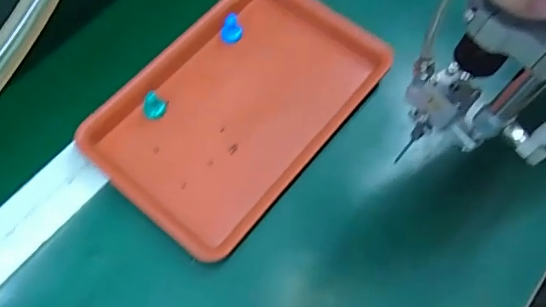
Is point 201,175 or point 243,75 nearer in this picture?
point 201,175

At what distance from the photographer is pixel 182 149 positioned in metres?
0.39

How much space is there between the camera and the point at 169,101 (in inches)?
15.92

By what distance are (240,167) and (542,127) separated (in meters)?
0.21

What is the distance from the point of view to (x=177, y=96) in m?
0.41

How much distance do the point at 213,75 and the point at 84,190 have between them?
148 millimetres

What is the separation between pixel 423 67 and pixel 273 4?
8.19 inches

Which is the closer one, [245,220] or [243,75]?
[245,220]

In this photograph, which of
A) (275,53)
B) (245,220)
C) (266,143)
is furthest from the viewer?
(275,53)

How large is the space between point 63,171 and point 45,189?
0.02 m

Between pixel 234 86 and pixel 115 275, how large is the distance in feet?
0.61

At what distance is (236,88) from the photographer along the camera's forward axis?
416 millimetres

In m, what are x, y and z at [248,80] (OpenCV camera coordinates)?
(-0.022, -0.064, 0.417)

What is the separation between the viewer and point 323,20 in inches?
17.08

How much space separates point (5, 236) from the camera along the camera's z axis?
0.36 metres

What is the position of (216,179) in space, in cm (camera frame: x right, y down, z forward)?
(-4.5, 2.1, 37.5)

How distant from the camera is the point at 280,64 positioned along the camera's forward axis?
428 mm

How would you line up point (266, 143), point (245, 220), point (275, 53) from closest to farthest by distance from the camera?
point (245, 220) < point (266, 143) < point (275, 53)

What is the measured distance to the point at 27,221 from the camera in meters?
0.36

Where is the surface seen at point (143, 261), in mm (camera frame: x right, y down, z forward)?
(-103, 86, 372)

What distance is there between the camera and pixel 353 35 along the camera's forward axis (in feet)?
1.39

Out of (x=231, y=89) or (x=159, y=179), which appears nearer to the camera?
(x=159, y=179)

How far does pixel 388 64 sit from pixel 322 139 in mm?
89
